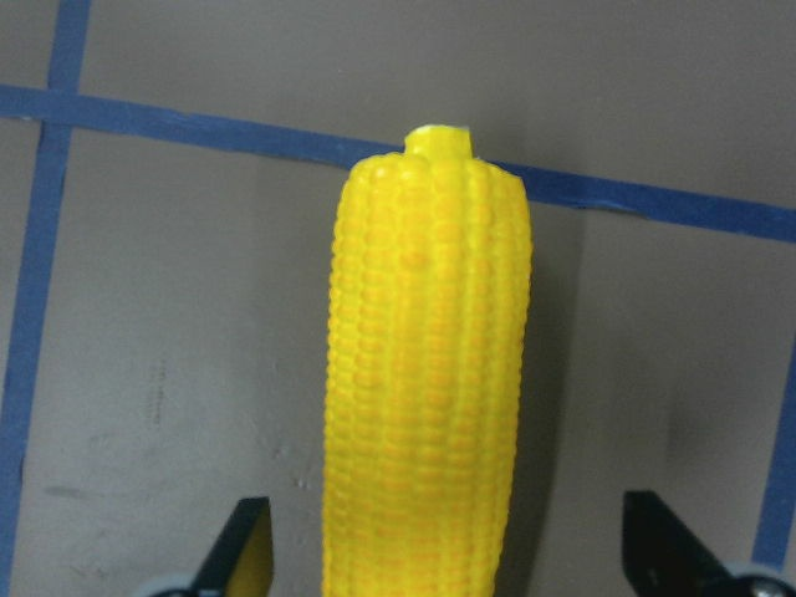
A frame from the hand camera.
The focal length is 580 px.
<question>Give the fingertip-relative position of the corn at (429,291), gripper frame. I need it in meters. A rough figure will do. Leave out the unit. Count right and up and forward as positive.</question>
<answer>(-0.01, 0.06, -0.03)</answer>
